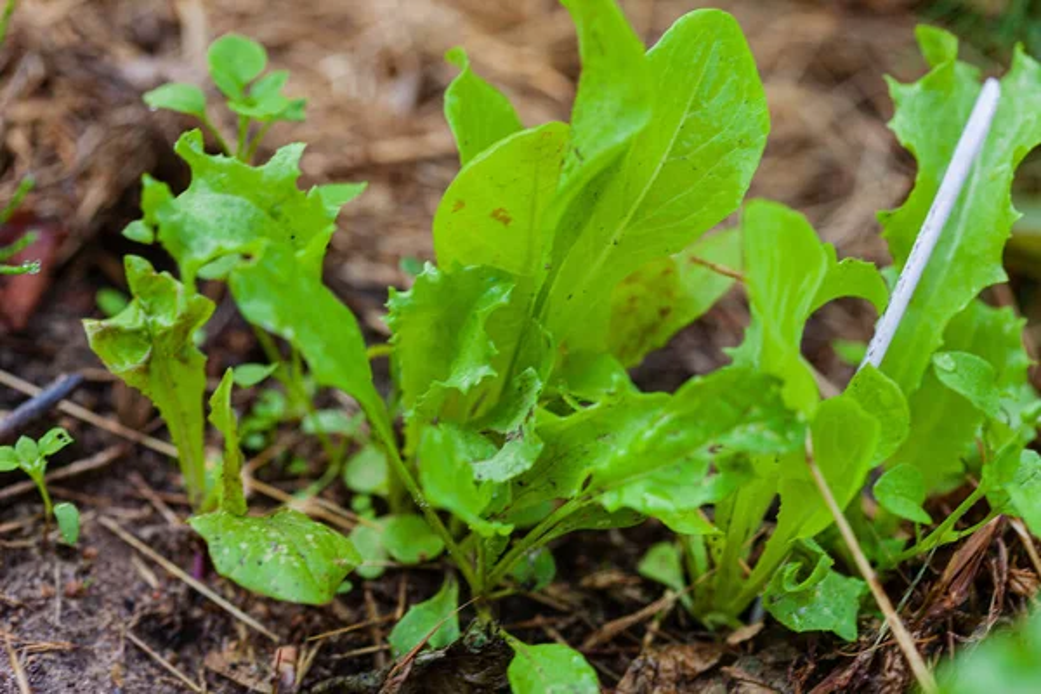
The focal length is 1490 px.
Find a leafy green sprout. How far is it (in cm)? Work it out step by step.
Pixel: (236, 92)
Edge pixels: (148, 92), (304, 103)
Size in pixels = sqrt((304 - 148)^2 + (103 - 92)^2) = 156 px
Actual size: about 4.2 cm
Depth = focal length * actual size / size in pixels = 1490 * 4.2 / 156 = 40.1 cm
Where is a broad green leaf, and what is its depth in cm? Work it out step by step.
Pixel: (660, 172)
Edge pixels: (559, 342), (743, 37)
Size in pixels = sqrt((743 - 559)^2 + (342 - 37)^2) = 356 px
Actual size: about 8.6 cm
Depth = focal length * actual size / size in pixels = 1490 * 8.6 / 356 = 36.0 cm
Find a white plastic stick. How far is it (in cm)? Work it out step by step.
Pixel: (937, 219)
Edge pixels: (871, 361), (996, 80)
Size in pixels = sqrt((996 - 871)^2 + (361 - 80)^2) = 308 px
Actual size: about 7.5 cm
Depth = focal length * actual size / size in pixels = 1490 * 7.5 / 308 = 36.3 cm
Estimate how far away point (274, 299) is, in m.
0.312
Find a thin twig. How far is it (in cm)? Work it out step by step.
Pixel: (186, 576)
Edge pixels: (98, 519), (276, 641)
Size in pixels = sqrt((276 - 98)^2 + (641 - 519)^2) = 216 px
Actual size: about 5.6 cm
Depth = focal length * actual size / size in pixels = 1490 * 5.6 / 216 = 38.6 cm
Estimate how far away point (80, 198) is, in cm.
45.9
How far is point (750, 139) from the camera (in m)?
0.358
